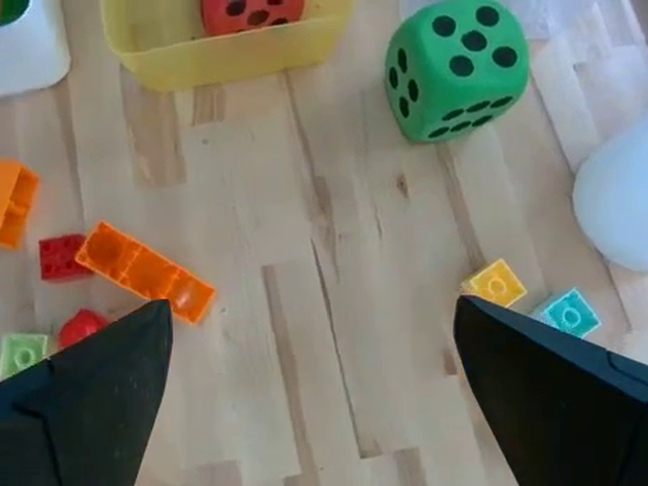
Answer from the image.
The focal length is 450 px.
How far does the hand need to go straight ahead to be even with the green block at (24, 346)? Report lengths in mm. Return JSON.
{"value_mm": 178}
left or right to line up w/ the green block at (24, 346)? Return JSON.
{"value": "left"}
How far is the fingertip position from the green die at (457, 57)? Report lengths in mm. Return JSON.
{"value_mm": 270}
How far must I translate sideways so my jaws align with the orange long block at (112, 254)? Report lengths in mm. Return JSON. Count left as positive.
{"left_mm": 126}
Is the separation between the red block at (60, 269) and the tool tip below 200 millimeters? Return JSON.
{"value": false}
